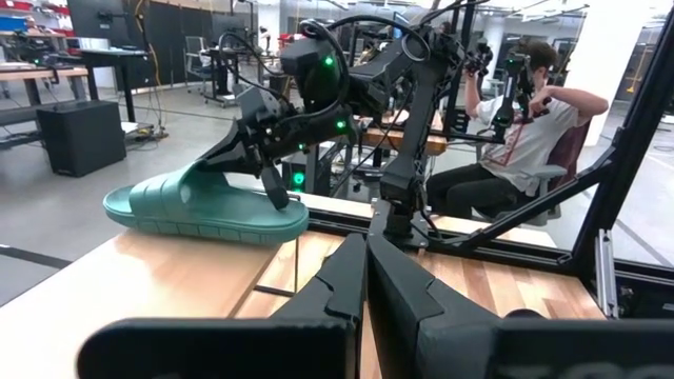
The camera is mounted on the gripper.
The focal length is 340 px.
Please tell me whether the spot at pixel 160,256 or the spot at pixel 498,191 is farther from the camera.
spot at pixel 498,191

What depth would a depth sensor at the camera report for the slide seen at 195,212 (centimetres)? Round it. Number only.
42

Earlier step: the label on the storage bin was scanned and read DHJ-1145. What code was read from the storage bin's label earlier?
The storage bin's label read DHJ-1145.

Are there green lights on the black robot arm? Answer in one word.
Yes

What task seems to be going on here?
A robot arm seems to be gripping and handling a green slide sandal over a wooden table.

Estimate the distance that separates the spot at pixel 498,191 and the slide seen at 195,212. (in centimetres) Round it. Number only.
161

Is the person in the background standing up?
No, they are seated.

